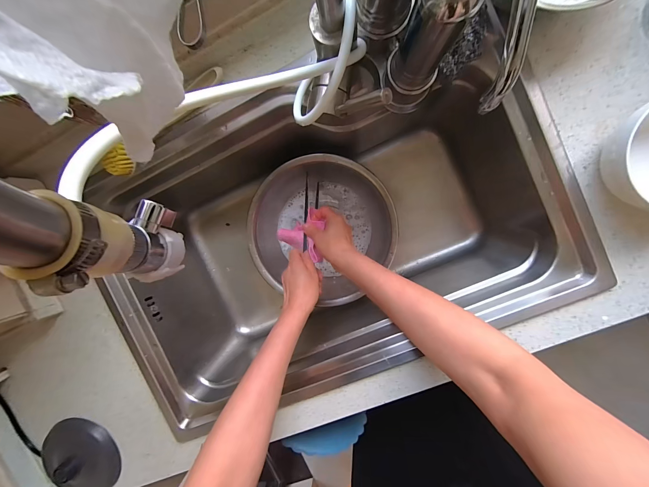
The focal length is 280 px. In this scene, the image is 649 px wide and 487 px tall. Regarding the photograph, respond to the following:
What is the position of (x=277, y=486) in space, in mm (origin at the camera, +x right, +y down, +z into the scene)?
(-229, 1172, 1337)

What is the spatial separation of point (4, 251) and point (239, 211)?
0.557 meters

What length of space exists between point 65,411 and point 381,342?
1.814ft

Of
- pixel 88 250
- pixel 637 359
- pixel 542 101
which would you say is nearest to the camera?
pixel 88 250

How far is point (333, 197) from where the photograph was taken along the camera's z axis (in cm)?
59.3

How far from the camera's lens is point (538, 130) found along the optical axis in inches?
13.46

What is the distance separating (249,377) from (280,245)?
1.015 feet

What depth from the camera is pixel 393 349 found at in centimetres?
39.1

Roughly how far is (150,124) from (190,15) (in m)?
0.292

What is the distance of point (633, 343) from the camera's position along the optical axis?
118.6 centimetres

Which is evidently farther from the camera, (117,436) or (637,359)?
(637,359)

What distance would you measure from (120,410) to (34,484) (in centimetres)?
20.1

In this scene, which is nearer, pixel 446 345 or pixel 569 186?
pixel 446 345

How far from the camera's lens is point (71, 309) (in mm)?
445

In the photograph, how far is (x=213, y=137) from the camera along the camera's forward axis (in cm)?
40.8

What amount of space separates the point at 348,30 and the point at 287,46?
0.162m

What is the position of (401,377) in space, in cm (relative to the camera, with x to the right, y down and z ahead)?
(11.2, 19.4, 40.1)

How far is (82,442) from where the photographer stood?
18.21 inches

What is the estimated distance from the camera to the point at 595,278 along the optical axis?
0.347 metres

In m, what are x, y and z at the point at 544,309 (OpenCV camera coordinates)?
(0.290, 0.087, 0.365)

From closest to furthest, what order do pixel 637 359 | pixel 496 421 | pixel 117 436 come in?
pixel 496 421 < pixel 117 436 < pixel 637 359

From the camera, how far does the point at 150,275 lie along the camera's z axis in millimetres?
151

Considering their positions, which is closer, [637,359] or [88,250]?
[88,250]
